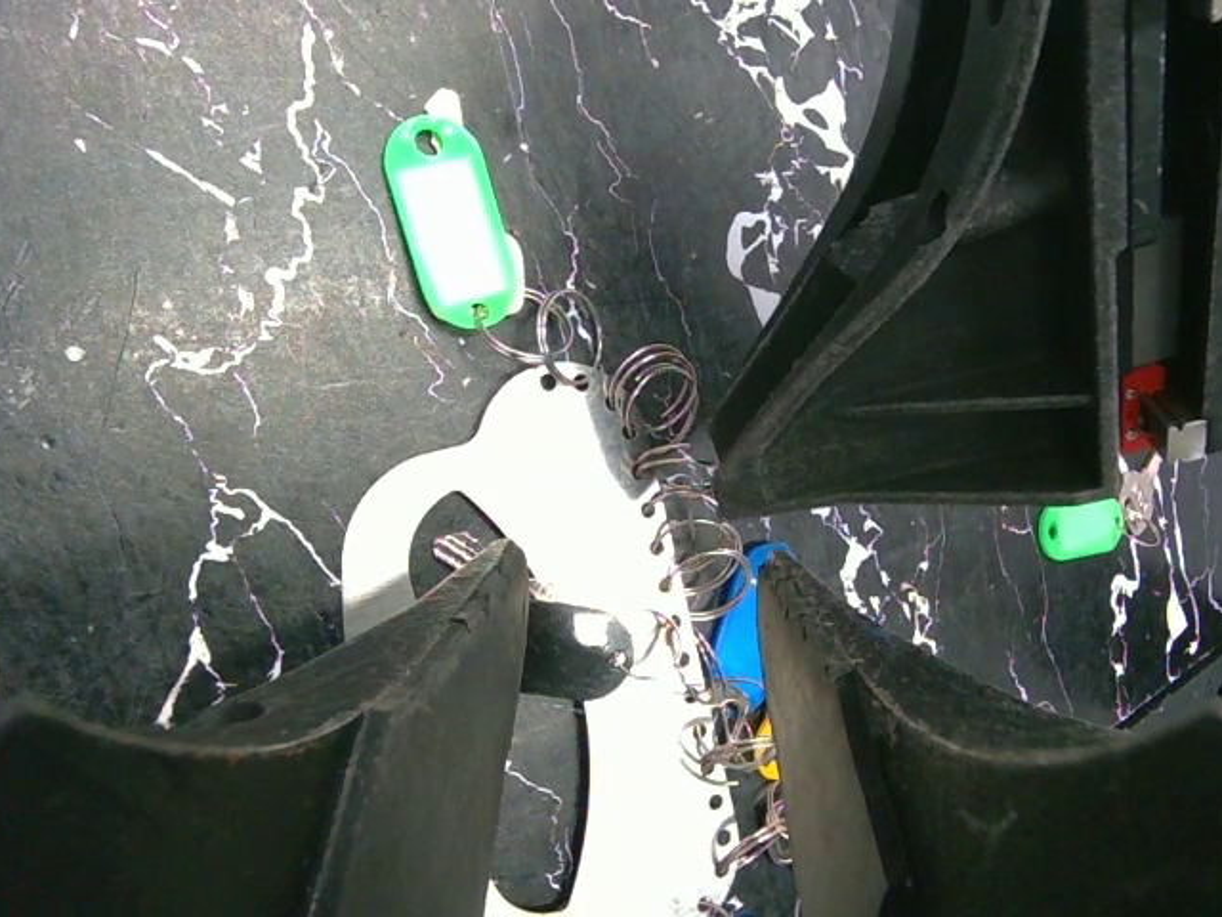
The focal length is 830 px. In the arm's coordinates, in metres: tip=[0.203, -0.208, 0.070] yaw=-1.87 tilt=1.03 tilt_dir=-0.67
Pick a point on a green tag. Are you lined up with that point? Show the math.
Green tag: pixel (449, 218)
Going straight down, the gripper lands at: (518, 551)
Error right in the image ≈ -0.020 m
Error up in the image ≈ 0.075 m
Image right, in the arm's axes = (cos(yaw), sin(yaw)) = (cos(-1.87), sin(-1.87)) = (-0.295, -0.956)
Image up, in the arm's axes = (-sin(yaw), cos(yaw)) = (0.956, -0.295)
Move = error right · image right + error up · image up = -0.020 · (-0.295, -0.956) + 0.075 · (0.956, -0.295) = (0.078, -0.003) m
Goal = tip + move = (0.203, -0.208) + (0.078, -0.003) = (0.281, -0.211) m
Length of the move = √(0.078² + (-0.003)²) = 0.078 m
Lined up (within 0.02 m)? 0.078 ≥ 0.02, so no
